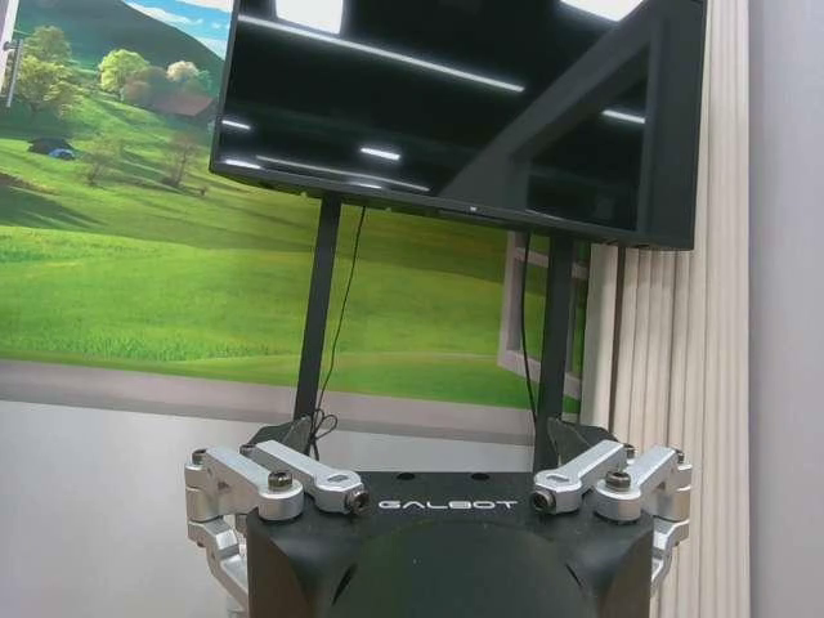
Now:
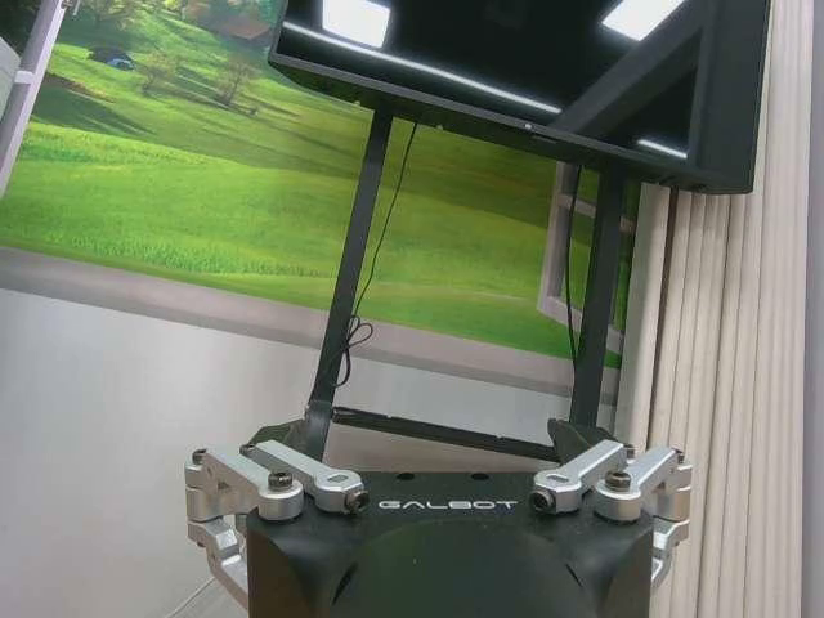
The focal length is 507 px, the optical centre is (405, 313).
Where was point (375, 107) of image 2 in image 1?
[322, 197]
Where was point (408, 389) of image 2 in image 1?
[379, 454]
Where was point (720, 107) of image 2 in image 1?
[659, 168]
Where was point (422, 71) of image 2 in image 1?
[365, 163]
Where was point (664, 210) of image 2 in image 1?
[613, 266]
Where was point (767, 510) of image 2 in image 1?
[717, 543]
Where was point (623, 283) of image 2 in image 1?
[579, 331]
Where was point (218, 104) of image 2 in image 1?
[166, 188]
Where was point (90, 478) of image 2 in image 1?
[78, 573]
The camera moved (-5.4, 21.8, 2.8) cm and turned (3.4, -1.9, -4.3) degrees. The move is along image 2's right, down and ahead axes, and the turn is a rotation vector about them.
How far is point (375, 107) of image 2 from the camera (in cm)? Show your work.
In image 1: (322, 197)
Lens distortion: small
Without the rotation = (322, 197) rotated by (-3.4, 1.9, 4.3) degrees = (348, 224)
Disparity in y = 224 - 107 = 117 px
Pixels from centre = 224 - 313 = -89 px
Depth = (focal length * move down - pixels from centre * move ahead) / disparity = (507 * 21.8 - (-89) * 2.8) / 117 = (11052.6 - (-249.2)) / 117 = 11301.8 / 117 = 96.6 cm
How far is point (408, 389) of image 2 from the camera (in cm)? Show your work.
In image 1: (379, 454)
Lens distortion: small
Without the rotation = (379, 454) rotated by (-3.4, 1.9, 4.3) degrees = (384, 485)
Disparity in y = 485 - 389 = 96 px
Pixels from centre = 485 - 313 = 172 px
Depth = (focal length * move down - pixels from centre * move ahead) / disparity = (507 * 21.8 - 172 * 2.8) / 96 = (11052.6 - 481.6) / 96 = 10571 / 96 = 110.1 cm
